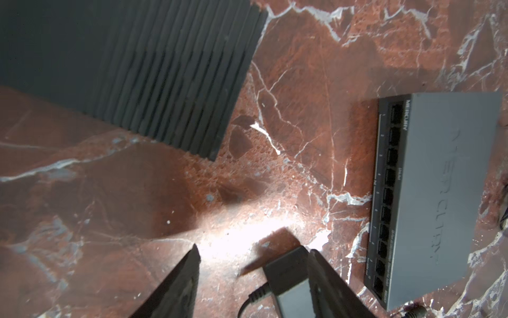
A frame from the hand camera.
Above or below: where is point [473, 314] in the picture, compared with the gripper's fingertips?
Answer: Below
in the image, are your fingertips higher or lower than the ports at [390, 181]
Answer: Lower
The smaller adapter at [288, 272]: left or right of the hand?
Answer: Right
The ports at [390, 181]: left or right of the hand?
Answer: Right
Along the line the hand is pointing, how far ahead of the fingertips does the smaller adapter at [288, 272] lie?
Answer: 1.3 centimeters
